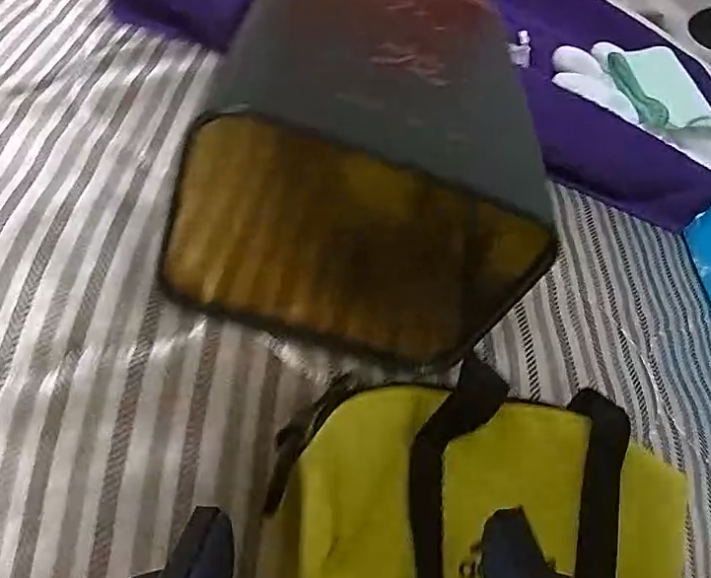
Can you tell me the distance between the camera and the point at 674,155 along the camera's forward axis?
0.248m

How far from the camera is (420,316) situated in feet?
0.476

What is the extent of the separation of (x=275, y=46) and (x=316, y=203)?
3.6 cm

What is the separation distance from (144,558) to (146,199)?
0.100 meters

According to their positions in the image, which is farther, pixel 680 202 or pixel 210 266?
pixel 680 202

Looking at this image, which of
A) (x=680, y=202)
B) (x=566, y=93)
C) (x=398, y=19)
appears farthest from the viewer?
(x=680, y=202)

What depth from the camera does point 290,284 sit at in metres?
0.139

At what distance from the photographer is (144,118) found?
7.35 inches

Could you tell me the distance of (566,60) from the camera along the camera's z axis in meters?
0.297

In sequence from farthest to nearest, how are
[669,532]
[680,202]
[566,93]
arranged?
[680,202] → [566,93] → [669,532]

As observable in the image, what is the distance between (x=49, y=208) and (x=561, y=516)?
153 millimetres

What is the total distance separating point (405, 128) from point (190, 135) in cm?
4.1

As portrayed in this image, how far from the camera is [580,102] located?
0.232m

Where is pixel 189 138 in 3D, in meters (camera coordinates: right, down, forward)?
(-0.031, -0.029, 0.109)

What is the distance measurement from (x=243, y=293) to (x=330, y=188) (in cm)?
4.0

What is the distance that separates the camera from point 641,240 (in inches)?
10.31

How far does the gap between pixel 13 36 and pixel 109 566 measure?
19.5 centimetres

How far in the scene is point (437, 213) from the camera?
119 millimetres

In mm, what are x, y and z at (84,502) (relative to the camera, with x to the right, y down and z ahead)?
(-57, 43, 112)

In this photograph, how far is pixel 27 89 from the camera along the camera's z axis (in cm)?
17.7

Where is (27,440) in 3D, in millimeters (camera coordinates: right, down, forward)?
(-71, 31, 115)

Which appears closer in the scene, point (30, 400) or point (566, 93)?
point (30, 400)
